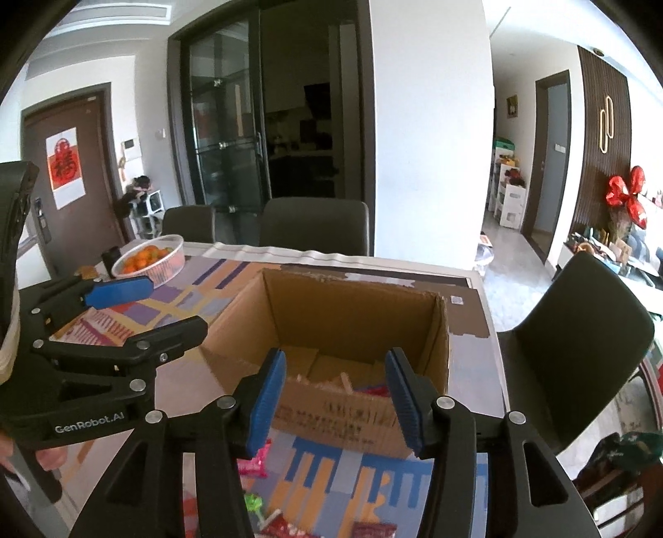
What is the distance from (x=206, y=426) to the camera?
0.201ft

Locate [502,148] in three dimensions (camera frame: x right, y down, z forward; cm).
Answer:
(245.8, -200.6, 275.9)

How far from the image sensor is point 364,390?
12.95 inches

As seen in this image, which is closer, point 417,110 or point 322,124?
point 417,110

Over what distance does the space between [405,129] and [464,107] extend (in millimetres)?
332

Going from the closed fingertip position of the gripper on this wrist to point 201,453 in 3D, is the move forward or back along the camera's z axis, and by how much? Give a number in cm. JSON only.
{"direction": "back", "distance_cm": 7.8}

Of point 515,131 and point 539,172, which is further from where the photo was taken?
point 515,131

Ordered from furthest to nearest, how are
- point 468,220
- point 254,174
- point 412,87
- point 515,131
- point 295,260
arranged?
1. point 515,131
2. point 254,174
3. point 468,220
4. point 412,87
5. point 295,260

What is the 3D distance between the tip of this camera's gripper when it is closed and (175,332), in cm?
8.7

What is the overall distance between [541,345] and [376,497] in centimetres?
62.8

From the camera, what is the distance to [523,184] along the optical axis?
2497mm

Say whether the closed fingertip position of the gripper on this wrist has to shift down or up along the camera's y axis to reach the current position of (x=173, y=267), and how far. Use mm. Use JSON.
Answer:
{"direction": "up", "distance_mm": 87}

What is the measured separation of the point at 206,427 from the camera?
61 millimetres

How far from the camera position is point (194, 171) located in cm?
167.4

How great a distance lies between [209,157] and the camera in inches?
63.01

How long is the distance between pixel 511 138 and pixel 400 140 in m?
3.209

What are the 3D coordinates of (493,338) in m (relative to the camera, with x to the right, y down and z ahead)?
(0.289, 0.098, 0.397)

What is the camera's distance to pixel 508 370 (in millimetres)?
572

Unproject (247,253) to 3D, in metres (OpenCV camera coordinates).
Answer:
(-0.261, -0.094, 0.722)

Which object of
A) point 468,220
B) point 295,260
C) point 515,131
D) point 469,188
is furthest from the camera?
point 515,131

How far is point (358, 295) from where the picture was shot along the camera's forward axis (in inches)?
11.95

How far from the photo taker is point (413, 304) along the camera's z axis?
0.941 ft

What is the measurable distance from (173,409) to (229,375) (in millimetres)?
188

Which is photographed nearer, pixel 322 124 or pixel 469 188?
pixel 469 188

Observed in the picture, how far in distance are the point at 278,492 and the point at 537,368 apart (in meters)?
0.709

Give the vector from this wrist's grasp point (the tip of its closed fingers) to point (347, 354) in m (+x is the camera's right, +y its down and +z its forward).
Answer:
(0.017, 0.068, 0.243)

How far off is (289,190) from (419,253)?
2191mm
